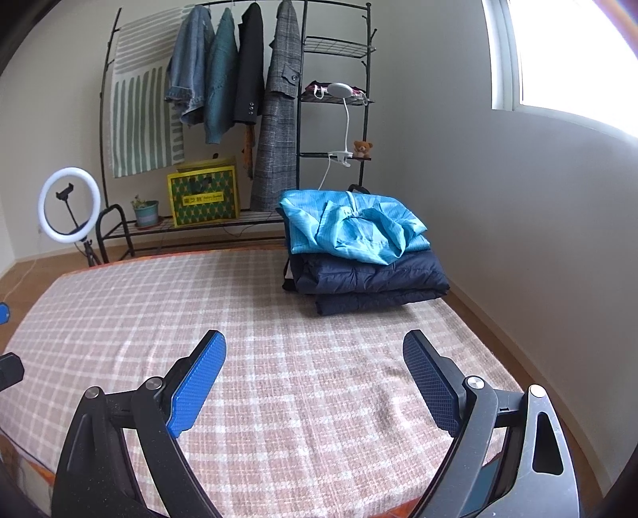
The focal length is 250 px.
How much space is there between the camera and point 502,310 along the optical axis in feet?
2.46

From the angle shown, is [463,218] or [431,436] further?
[463,218]

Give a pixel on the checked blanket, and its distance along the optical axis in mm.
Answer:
[279, 399], 289 mm

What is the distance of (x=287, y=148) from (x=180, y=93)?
1.647 ft

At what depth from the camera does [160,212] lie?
121.0 cm

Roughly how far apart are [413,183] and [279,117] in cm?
86.9

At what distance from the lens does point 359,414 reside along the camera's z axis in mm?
270

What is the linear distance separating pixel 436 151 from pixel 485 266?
2.070 feet

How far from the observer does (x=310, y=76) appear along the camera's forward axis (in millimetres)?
1183

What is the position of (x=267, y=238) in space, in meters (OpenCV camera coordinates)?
(-0.281, -0.153, 1.427)

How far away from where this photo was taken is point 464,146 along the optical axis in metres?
0.86

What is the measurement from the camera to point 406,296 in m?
0.42

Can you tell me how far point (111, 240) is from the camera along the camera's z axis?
1.30 m

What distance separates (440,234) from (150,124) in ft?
5.04

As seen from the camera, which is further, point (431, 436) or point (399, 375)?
point (399, 375)

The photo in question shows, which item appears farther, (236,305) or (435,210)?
(435,210)

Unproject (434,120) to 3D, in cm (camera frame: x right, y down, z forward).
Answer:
(62.1, -75.3, 101.5)

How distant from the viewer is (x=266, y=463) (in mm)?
205
